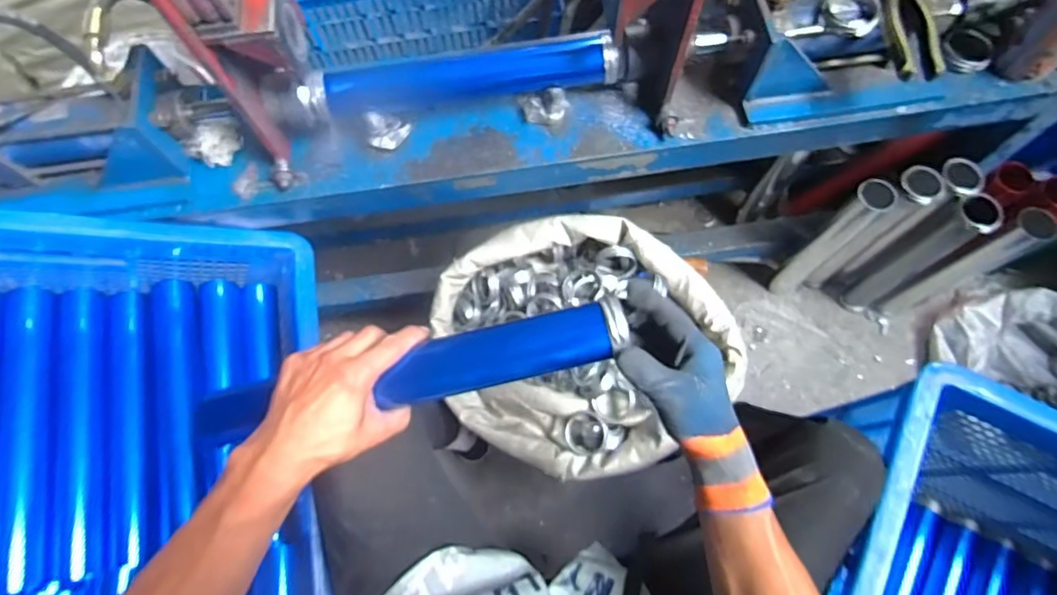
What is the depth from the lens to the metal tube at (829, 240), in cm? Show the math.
Edges: (769, 290), (891, 184)
True size parallel to the image plane ~ 28.0 cm
Size in the image = sqrt((891 - 769)**2 + (290 - 184)**2) = 162 px
Focal length ~ 530 px
Distance from the camera = focal length * true size / size in the image = 530 * 28.0 / 162 = 91.6 cm
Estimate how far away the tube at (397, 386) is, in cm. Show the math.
Edges: (195, 425), (625, 325)
True size parallel to the image plane ~ 38.6 cm
Size in the image = sqrt((625 - 195)**2 + (425 - 325)**2) = 441 px
Distance from the camera = focal length * true size / size in the image = 530 * 38.6 / 441 = 46.4 cm
